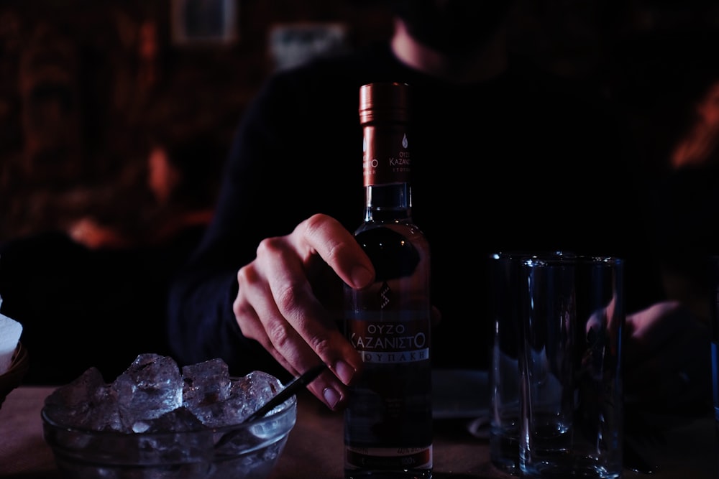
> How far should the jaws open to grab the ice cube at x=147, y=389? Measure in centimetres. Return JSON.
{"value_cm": 3.2}
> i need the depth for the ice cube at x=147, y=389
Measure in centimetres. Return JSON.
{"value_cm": 50.8}
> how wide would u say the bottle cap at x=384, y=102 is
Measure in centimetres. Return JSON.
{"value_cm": 2.6}
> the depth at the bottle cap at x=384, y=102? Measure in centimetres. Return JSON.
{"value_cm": 51.7}
